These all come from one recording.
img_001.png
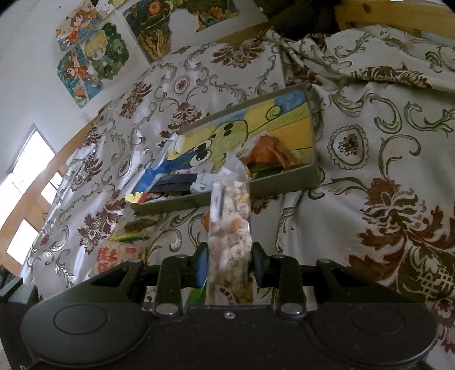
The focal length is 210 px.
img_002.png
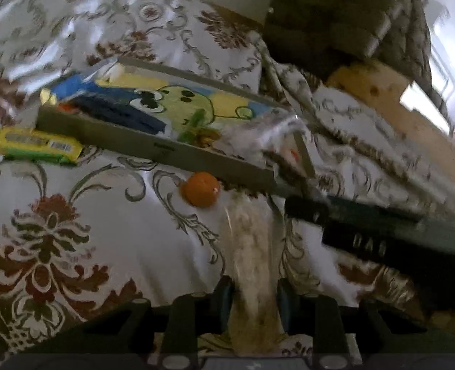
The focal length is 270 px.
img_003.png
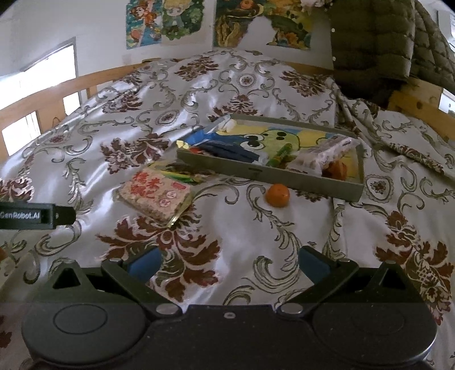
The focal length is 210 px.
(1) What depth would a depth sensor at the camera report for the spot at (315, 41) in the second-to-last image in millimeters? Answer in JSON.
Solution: {"answer_mm": 700}
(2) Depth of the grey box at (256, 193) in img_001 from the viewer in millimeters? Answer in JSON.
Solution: {"answer_mm": 270}
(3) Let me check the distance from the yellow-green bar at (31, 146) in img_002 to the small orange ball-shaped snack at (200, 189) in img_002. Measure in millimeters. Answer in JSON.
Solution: {"answer_mm": 182}
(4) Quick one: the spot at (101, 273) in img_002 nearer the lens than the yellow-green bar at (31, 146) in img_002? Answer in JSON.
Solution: {"answer": true}
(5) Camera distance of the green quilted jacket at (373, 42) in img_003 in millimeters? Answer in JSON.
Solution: {"answer_mm": 492}
